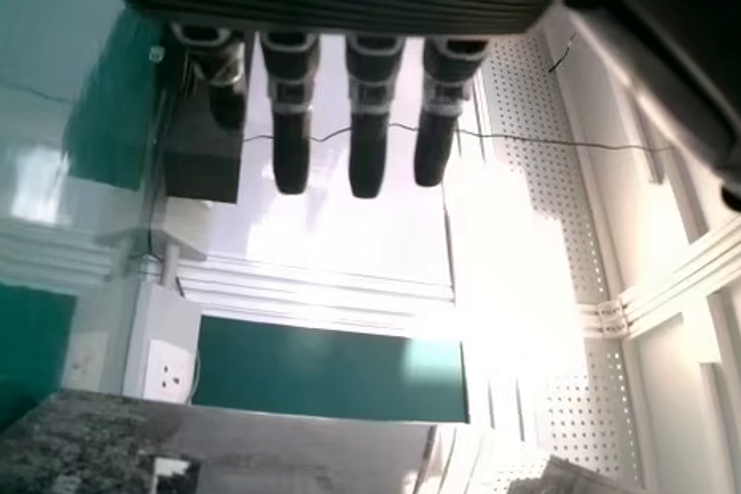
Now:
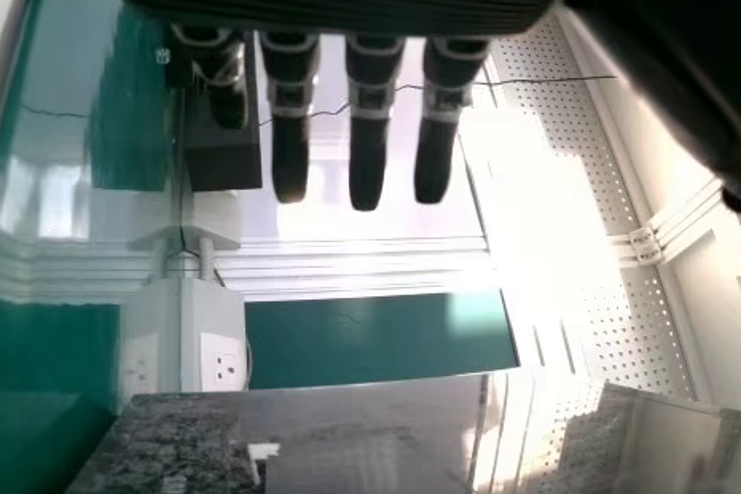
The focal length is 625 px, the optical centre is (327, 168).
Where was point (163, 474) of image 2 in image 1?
[59, 471]
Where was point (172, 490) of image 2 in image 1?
[63, 489]
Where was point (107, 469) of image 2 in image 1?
[4, 456]
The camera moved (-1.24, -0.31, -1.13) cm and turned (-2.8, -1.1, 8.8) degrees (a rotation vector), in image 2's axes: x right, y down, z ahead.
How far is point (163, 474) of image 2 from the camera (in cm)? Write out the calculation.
In image 1: (59, 471)
Lens distortion: too large to triangulate
Depth by eye ≈ 19.9 cm
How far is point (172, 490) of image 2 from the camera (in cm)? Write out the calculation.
In image 1: (63, 489)
Lens distortion: too large to triangulate
Depth by eye ≈ 18.4 cm
